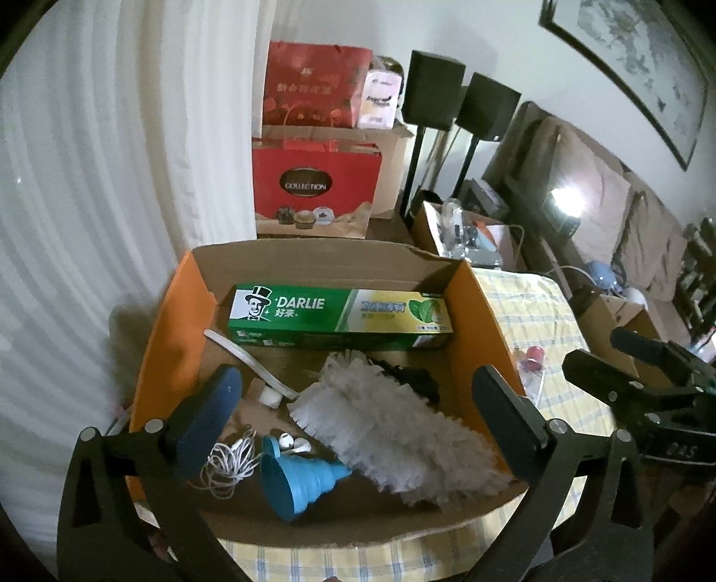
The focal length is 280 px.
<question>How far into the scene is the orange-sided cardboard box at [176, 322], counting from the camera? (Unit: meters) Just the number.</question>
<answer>0.217</answer>
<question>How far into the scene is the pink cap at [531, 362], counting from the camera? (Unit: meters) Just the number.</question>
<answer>0.293</answer>
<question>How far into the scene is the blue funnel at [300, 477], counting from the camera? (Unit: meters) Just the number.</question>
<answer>0.167</answer>
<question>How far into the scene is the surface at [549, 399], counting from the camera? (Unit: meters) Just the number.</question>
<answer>0.278</answer>
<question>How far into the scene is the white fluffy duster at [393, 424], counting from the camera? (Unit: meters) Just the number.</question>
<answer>0.197</answer>
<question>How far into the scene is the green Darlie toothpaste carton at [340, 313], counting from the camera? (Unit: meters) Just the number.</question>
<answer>0.278</answer>
